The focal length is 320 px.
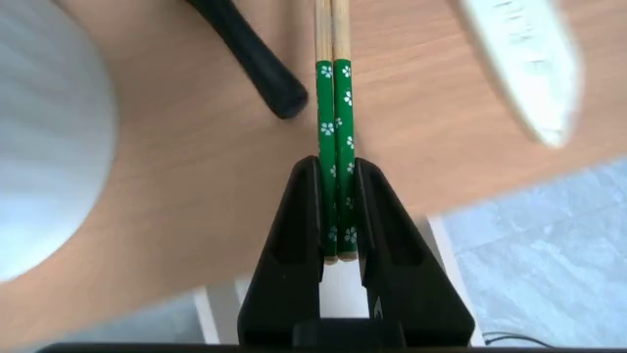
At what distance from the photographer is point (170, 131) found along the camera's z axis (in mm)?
191

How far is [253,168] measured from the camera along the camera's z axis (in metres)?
0.187

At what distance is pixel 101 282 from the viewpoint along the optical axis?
0.180 meters

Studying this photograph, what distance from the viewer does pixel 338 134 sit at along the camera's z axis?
13.9cm

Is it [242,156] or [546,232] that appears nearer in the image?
[242,156]

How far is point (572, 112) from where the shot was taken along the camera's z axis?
0.617 feet

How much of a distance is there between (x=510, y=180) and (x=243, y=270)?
161 mm

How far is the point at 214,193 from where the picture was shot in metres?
0.185

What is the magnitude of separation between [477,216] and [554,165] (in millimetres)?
782

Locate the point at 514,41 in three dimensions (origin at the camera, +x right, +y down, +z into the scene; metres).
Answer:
(0.124, -0.083, 0.194)

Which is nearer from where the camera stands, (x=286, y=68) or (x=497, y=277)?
(x=286, y=68)

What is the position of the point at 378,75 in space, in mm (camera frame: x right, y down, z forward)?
(40, -60, 189)

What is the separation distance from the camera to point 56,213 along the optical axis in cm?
17.4

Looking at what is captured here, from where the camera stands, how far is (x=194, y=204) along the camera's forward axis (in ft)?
0.605

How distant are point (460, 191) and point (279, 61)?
0.129 m

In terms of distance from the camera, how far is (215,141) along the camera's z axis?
190 millimetres

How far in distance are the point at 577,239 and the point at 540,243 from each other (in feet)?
0.332

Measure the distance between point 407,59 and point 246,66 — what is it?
9.5 cm

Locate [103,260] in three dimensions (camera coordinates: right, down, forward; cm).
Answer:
(-11.9, 4.8, 18.2)

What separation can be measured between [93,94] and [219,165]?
8.5 cm

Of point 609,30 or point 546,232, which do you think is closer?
point 609,30
